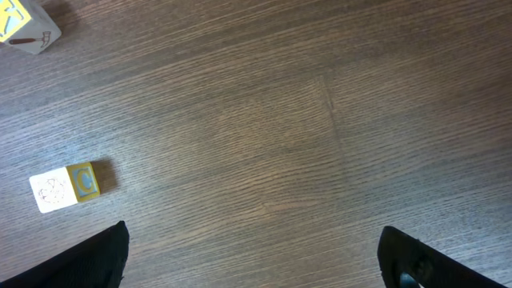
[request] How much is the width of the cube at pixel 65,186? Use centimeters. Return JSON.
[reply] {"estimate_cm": 2.9}
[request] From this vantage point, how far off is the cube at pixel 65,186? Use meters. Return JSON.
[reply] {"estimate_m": 0.194}
